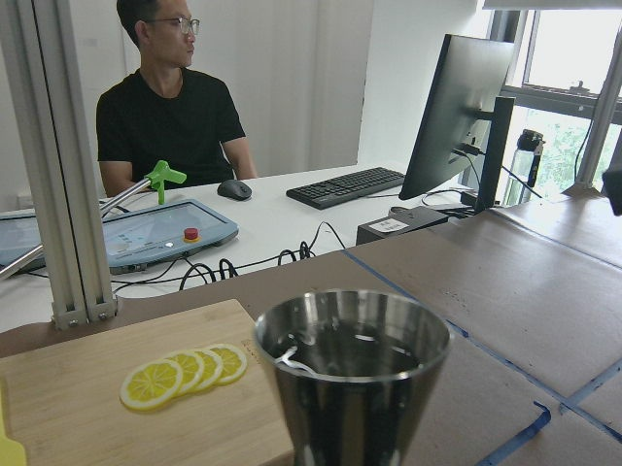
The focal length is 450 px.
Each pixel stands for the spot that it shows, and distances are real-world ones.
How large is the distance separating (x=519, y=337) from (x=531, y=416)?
0.142 meters

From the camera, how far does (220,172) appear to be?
159.3cm

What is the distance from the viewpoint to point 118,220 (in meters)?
1.003

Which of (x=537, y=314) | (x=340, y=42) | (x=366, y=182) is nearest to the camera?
(x=537, y=314)

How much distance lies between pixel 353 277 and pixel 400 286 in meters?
0.073

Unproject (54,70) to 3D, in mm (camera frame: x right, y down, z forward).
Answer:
(-242, -156, 424)

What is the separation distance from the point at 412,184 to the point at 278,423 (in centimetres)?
62.7

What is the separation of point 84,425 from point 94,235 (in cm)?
20.5

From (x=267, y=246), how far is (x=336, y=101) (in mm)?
1619

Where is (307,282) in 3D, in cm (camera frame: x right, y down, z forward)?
(-0.6, 6.9, 67.0)

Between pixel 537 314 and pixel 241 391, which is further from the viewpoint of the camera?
pixel 537 314

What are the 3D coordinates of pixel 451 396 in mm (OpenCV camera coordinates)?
(147, 170, 476)

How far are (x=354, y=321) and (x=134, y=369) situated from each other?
0.388 metres

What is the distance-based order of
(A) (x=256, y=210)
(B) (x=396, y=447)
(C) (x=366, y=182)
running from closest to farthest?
(B) (x=396, y=447) → (A) (x=256, y=210) → (C) (x=366, y=182)

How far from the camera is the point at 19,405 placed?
40.3 cm

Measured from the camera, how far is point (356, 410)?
92mm

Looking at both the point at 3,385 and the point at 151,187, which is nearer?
the point at 3,385

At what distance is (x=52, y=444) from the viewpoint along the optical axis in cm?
37.0

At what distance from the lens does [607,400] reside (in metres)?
0.484

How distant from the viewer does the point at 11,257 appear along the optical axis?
81.0cm

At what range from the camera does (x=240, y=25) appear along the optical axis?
2489 mm

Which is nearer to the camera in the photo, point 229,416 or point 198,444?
point 198,444

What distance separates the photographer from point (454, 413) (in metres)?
0.455
